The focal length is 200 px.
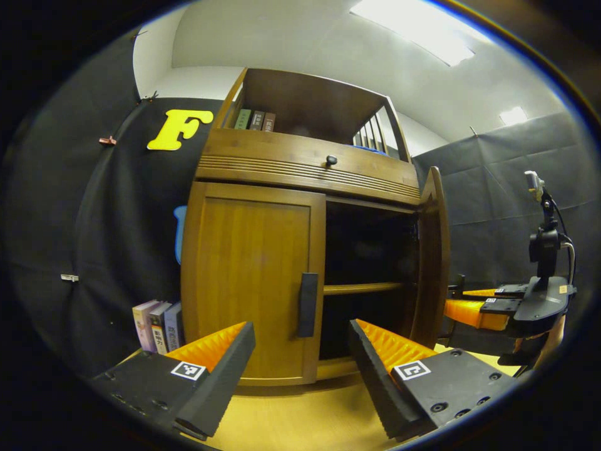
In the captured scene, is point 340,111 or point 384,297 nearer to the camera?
point 384,297

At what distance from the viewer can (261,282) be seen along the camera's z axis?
14.28 inches

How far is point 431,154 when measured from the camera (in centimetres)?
124.9

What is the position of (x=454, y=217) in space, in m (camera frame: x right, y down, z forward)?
(1.034, -0.064, 1.054)

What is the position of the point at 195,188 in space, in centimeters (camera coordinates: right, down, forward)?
(-21.1, -8.5, 35.6)

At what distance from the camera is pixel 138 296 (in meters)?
0.58

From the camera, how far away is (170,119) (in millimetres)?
762

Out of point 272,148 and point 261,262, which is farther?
point 272,148

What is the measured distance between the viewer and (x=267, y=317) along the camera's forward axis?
13.89 inches

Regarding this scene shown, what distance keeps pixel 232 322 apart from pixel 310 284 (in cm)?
17.7

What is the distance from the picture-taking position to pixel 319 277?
38.9cm

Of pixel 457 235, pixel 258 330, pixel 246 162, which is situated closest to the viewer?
pixel 258 330

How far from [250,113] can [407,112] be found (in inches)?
87.50

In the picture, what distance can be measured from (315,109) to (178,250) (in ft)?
2.99

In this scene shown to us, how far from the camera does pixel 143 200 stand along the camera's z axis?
0.66 meters

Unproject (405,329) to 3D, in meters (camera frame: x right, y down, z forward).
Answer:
(0.304, 0.336, 0.446)

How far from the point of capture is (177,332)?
0.39 metres

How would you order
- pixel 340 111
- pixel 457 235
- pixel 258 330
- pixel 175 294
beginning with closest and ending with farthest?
pixel 258 330 → pixel 175 294 → pixel 340 111 → pixel 457 235

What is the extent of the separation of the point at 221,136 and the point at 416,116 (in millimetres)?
2622

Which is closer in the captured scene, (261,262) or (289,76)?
(261,262)

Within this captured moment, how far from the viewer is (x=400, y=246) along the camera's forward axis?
551mm

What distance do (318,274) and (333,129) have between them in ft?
2.85

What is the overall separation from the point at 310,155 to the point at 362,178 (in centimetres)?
14.0
